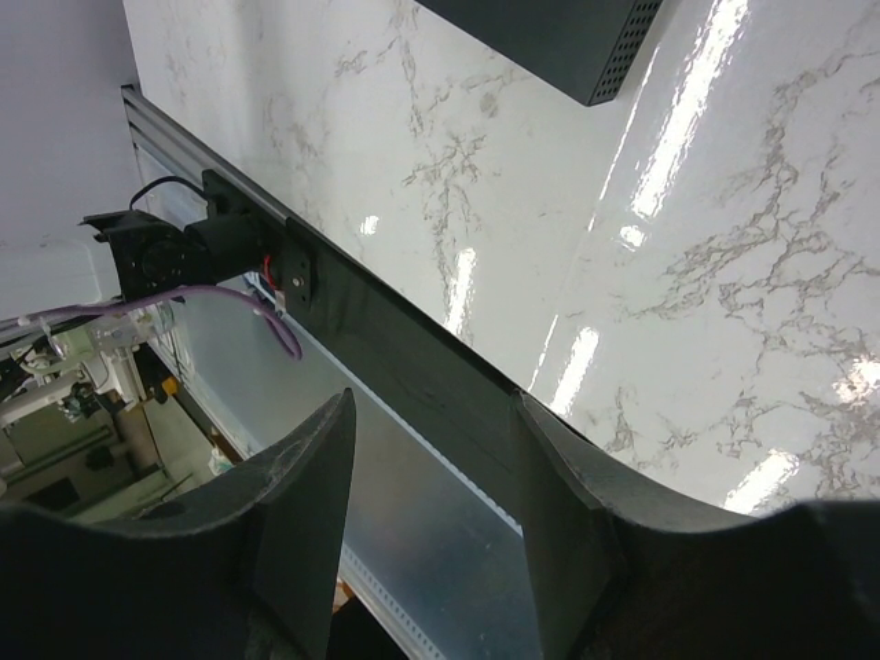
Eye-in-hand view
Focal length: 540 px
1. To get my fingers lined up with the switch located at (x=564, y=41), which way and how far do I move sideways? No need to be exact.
2 in to the right
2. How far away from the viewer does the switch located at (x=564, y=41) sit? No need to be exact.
9 in
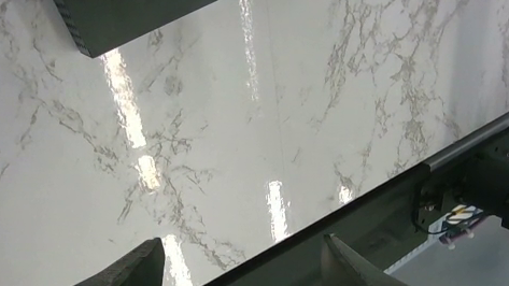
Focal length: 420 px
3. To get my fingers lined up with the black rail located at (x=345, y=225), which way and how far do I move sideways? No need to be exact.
4 in to the right
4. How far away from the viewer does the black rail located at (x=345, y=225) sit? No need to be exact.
17 in
